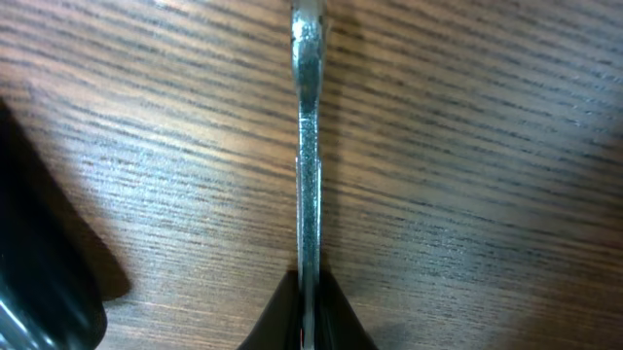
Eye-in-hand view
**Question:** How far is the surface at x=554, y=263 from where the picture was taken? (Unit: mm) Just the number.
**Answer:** 95

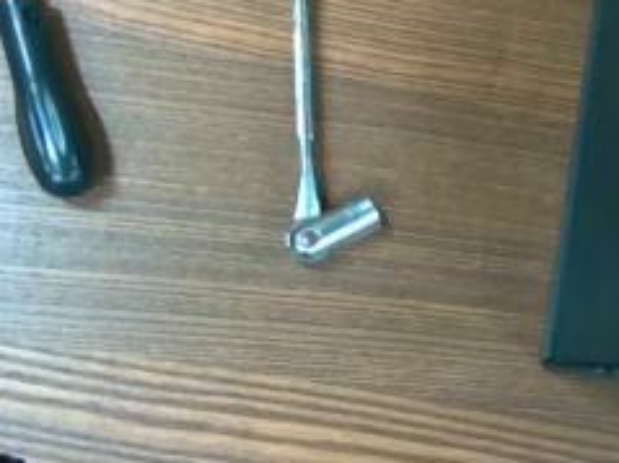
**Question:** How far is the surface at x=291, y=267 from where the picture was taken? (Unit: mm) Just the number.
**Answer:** 321

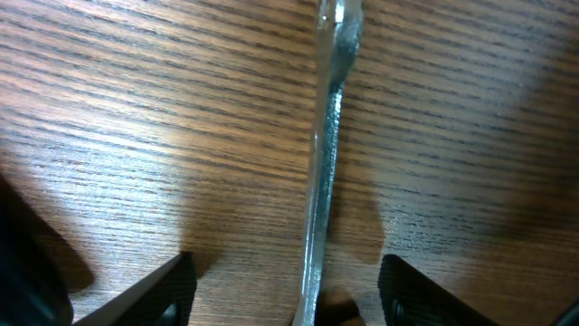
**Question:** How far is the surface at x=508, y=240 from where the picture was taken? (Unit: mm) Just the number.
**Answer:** 102

